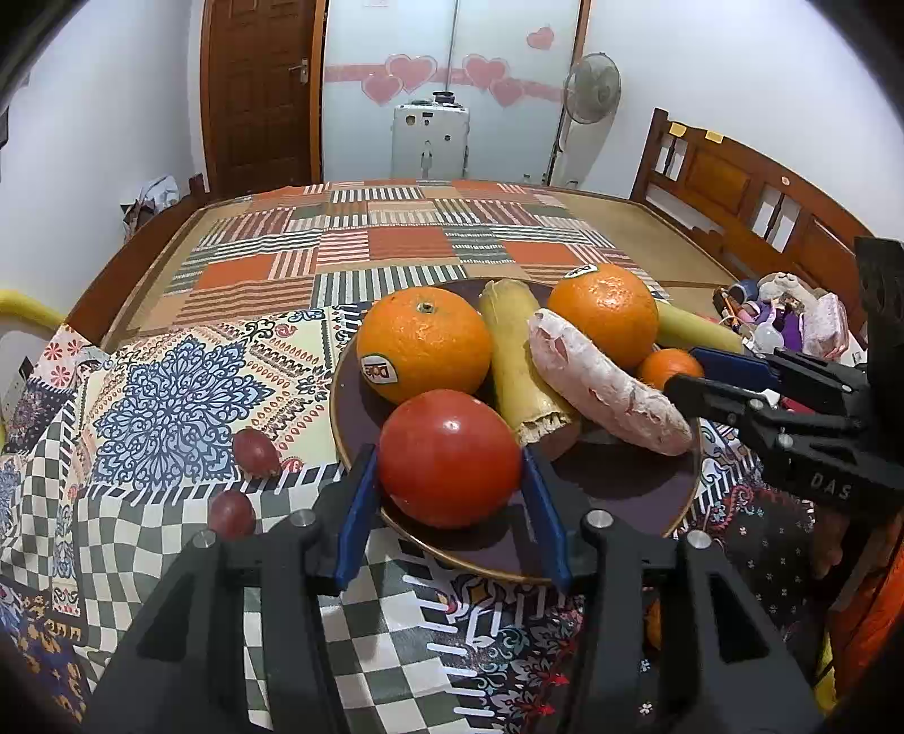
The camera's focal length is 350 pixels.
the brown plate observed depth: 0.138 m
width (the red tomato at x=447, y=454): 0.043 m
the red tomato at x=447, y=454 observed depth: 0.097 m
